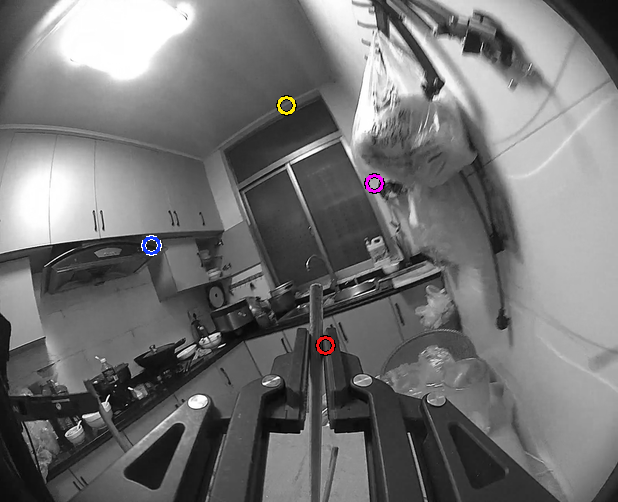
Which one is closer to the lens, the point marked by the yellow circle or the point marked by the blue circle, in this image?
point marked by the blue circle

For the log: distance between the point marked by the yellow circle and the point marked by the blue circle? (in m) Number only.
1.71

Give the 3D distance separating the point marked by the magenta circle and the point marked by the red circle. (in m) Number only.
1.85

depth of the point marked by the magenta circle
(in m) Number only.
1.74

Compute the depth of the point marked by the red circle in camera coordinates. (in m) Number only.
0.11

